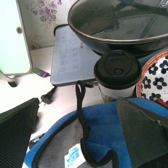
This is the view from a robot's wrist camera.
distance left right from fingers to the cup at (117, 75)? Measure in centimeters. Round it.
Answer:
7 cm right, more or less.
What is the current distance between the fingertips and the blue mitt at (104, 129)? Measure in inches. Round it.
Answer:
About 4 in.
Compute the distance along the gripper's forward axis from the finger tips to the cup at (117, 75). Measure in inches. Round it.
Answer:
Approx. 3 in.
